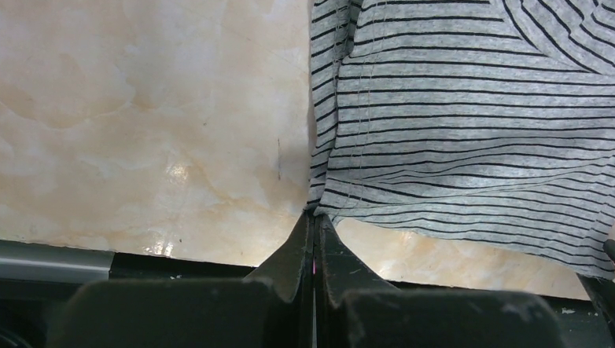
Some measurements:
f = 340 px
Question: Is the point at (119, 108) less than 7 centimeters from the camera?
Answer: Nope

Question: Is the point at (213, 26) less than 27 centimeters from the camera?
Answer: Yep

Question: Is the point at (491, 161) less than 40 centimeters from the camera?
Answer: Yep

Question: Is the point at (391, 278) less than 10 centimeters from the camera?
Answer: Nope

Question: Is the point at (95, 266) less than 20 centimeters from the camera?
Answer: Yep

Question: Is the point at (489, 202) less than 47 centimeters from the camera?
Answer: Yep

